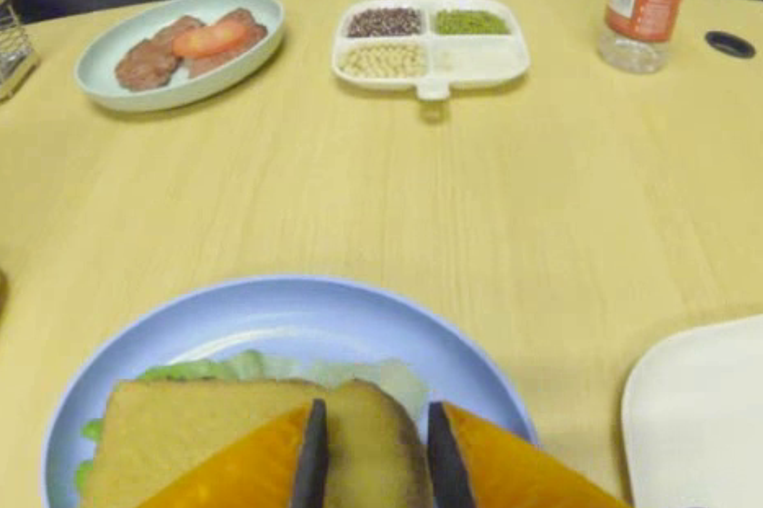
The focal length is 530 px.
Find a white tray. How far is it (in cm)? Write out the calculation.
Location: (471, 61)
Opposite edges: (332, 49), (526, 49)
Span in the image = 526 - 332 = 194 px
True span: about 16.2 cm
Depth = focal length * true span / span in the image = 530 * 16.2 / 194 = 44.3 cm
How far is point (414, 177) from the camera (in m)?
0.327
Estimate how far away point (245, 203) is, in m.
0.317
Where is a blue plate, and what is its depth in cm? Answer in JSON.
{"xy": [319, 319], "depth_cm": 22.7}
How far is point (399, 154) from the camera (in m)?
0.345
